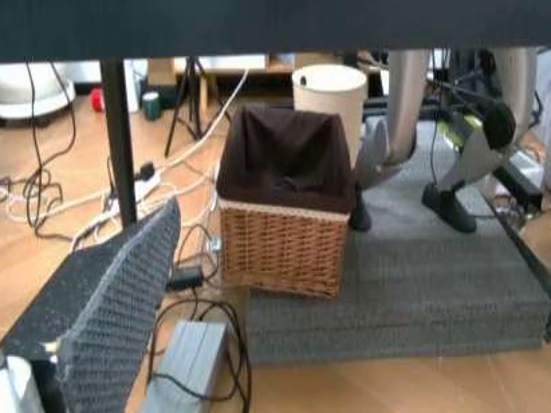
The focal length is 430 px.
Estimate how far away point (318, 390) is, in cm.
102.9
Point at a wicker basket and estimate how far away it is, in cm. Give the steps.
Pixel: (287, 217)
Edges: (222, 242), (343, 256)
Apparent span = sqrt((343 - 222)^2 + (256 - 242)^2) = 122 px
Real span ≈ 29.0 cm
Depth = focal length * real span / apparent span = 430 * 29.0 / 122 = 102.2 cm
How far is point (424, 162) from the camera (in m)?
1.643
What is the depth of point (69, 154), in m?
1.973
